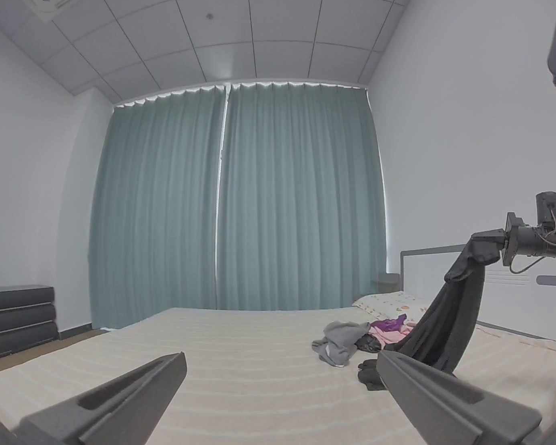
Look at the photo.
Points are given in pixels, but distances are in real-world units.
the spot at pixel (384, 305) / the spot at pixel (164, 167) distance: 242 cm
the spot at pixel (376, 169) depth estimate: 212 cm
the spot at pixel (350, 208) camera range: 204 cm
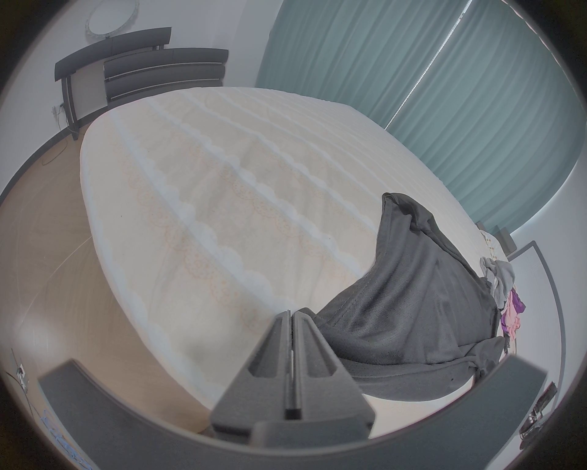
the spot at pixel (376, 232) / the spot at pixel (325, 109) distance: 59 cm
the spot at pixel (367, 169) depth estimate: 29 cm
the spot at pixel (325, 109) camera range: 52 cm
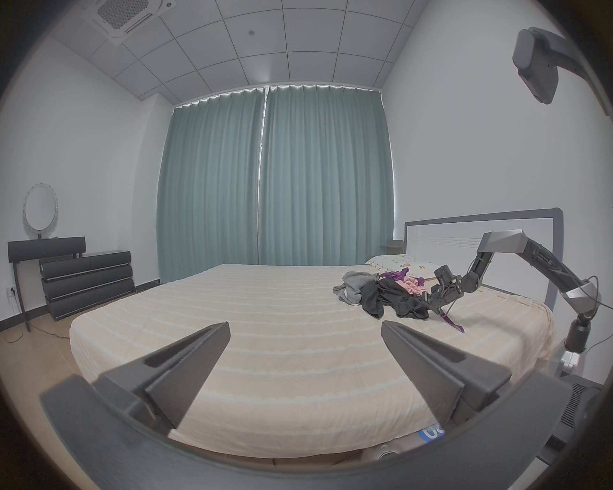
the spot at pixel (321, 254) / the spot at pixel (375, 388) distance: 172 cm
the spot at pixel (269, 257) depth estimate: 198 cm
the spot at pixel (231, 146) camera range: 187 cm
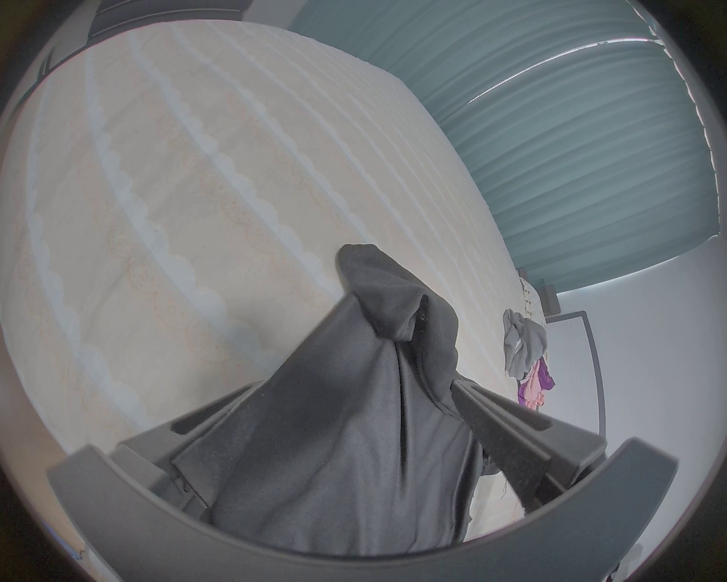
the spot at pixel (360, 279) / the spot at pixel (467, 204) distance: 60 cm
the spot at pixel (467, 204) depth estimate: 57 cm
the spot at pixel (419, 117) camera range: 60 cm
